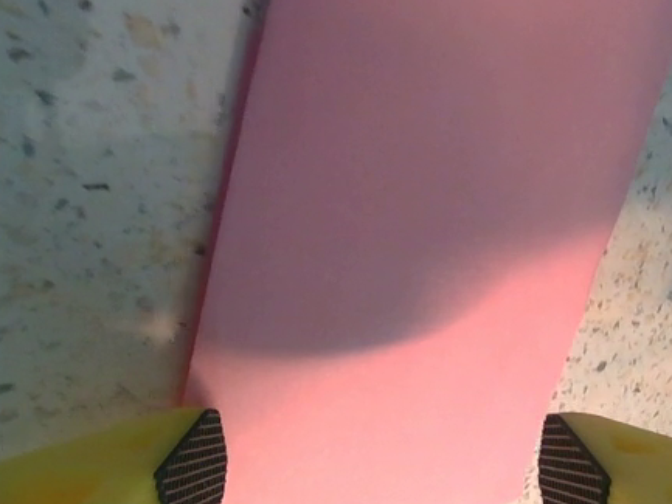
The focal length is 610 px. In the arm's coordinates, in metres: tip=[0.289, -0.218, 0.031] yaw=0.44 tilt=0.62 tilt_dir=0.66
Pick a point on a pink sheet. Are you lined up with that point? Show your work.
Pink sheet: pixel (478, 8)
Going straight down, the gripper lands at: (316, 372)
Gap right in the image ~ 0.034 m
Gap up in the image ~ 0.063 m
Image right, in the arm's axes = (cos(yaw), sin(yaw)) = (cos(0.44), sin(0.44)) = (0.905, 0.426)
Image up, in the arm's axes = (-sin(yaw), cos(yaw)) = (-0.426, 0.905)
Move = gap right * image right + gap up * image up = 0.034 * (0.905, 0.426) + 0.063 * (-0.426, 0.905) = (0.004, 0.071) m
Target = tip + move = (0.289, -0.218) + (0.004, 0.071) = (0.293, -0.147) m
Length of the move = sqrt(0.004**2 + 0.071**2) = 0.071 m
Lined up (within 0.02 m)? 0.071 >= 0.02, so no
